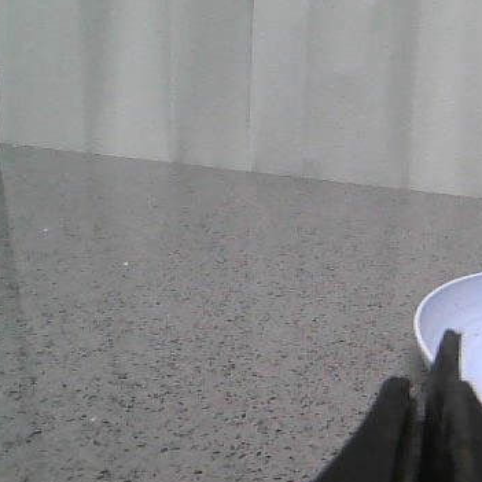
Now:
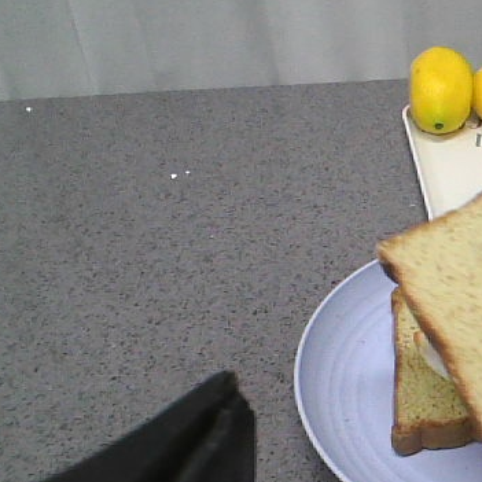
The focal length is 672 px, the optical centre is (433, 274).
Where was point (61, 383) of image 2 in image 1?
[177, 317]
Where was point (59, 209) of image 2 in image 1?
[201, 223]
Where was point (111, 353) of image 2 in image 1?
[229, 307]
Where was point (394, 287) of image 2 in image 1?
out of view
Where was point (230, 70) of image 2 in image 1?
[367, 170]
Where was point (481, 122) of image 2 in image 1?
out of view
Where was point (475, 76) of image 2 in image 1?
out of view
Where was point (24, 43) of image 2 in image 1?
[203, 116]
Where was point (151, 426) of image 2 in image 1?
on the gripper
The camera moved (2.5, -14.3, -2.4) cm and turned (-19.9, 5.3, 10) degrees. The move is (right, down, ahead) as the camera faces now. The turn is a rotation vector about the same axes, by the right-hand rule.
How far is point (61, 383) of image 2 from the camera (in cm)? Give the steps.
In image 1: (177, 317)
Lens distortion: small
Without the rotation = (177, 317) rotated by (19.9, -5.3, -10) degrees = (86, 130)
Parallax in y = 130 - 383 = -253 px
Pixels from centre = 130 - 274 = -144 px
Depth = (focal length * move down - pixels from centre * move ahead) / parallax = (672 * (-14.3) - (-144) * (-2.4)) / (-253) = (-9609.6 - 345.6) / (-253) = -9955.2 / (-253) = 39.3 cm
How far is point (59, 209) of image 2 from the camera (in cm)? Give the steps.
In image 1: (201, 223)
Lens distortion: small
Without the rotation = (201, 223) rotated by (19.9, -5.3, -10) degrees = (78, 20)
Parallax in y = 20 - 209 = -189 px
Pixels from centre = 20 - 274 = -254 px
Depth = (focal length * move down - pixels from centre * move ahead) / parallax = (672 * (-14.3) - (-254) * (-2.4)) / (-189) = (-9609.6 - 609.6) / (-189) = -10219.2 / (-189) = 54.1 cm
